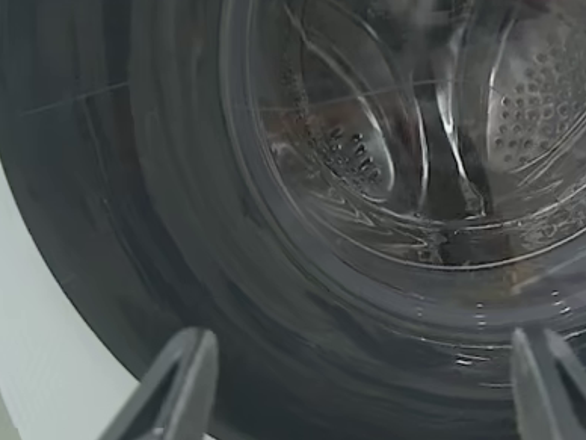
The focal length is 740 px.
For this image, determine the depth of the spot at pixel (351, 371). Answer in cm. about 40.8 cm
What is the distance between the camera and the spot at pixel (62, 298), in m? about 0.404 m
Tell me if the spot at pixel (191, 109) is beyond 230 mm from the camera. yes
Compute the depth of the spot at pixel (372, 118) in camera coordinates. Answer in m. about 0.411 m
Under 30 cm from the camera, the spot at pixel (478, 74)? no
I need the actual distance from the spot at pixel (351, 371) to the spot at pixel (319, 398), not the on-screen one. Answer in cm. about 2.4 cm
